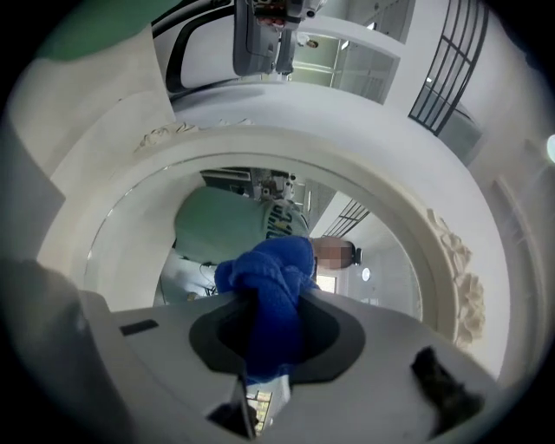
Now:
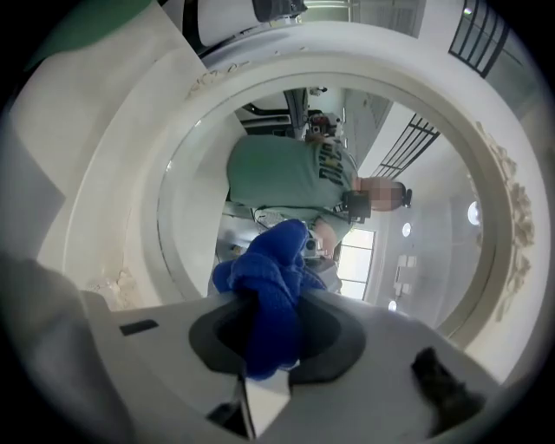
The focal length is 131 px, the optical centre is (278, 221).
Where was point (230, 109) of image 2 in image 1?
[163, 179]
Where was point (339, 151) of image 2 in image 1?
[290, 213]
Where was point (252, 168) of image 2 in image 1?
[201, 222]
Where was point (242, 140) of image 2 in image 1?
[198, 190]
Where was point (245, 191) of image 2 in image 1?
[193, 243]
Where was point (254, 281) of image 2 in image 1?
on the gripper
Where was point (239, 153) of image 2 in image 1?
[192, 204]
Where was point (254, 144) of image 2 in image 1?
[210, 196]
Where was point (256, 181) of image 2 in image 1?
[203, 236]
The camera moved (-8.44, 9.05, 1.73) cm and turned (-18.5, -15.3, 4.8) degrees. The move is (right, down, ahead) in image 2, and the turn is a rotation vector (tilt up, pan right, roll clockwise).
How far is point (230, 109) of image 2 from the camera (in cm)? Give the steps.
Match in image 1: (163, 179)
Lens distortion: too large to triangulate
Depth by eye ≈ 21.4 cm
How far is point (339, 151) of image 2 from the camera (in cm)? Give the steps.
Match in image 1: (290, 213)
Lens distortion: too large to triangulate
Depth by eye ≈ 59.8 cm
